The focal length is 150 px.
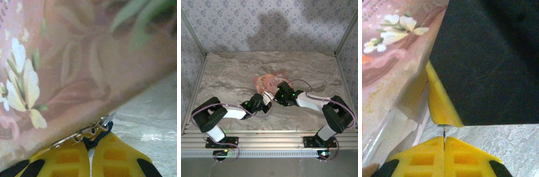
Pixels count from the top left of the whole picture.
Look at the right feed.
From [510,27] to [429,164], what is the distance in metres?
0.064

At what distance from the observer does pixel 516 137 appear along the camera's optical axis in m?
0.143

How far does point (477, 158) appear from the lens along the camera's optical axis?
0.064 meters

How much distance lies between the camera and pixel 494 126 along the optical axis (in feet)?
0.481

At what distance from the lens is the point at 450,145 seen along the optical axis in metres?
0.075

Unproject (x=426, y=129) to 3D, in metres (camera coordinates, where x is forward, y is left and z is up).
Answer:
(0.139, 0.024, -0.040)

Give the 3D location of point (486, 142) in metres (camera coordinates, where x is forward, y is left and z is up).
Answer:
(0.138, -0.034, -0.050)

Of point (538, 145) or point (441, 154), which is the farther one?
point (538, 145)

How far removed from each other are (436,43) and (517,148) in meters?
0.126

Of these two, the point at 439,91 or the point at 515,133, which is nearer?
the point at 439,91

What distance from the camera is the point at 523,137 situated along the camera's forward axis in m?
0.143

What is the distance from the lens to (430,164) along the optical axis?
0.066 meters

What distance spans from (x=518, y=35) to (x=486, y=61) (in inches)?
0.45

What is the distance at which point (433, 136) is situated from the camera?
137 mm

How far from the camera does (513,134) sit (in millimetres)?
144

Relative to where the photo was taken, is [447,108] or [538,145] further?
[538,145]

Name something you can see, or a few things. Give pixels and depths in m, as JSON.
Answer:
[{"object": "key", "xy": [443, 133], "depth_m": 0.132}]
